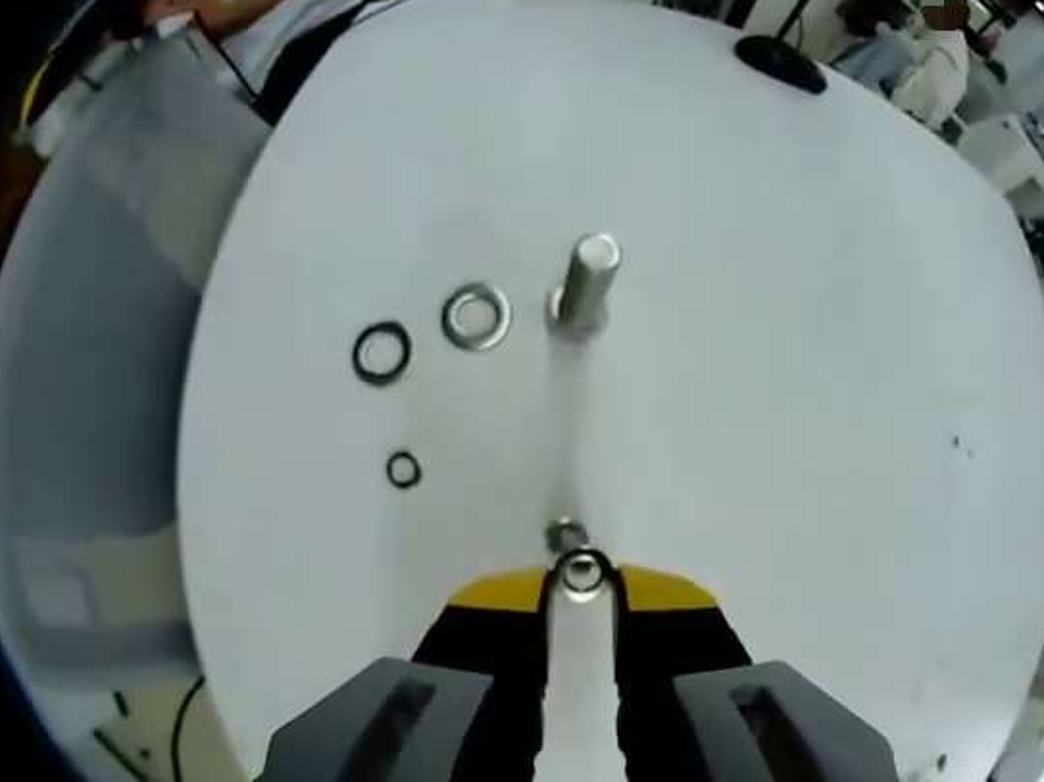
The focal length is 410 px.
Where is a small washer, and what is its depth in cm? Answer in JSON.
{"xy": [464, 339], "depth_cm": 19.8}
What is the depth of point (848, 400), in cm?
21.8
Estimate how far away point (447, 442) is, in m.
0.19
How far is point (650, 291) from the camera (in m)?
0.21
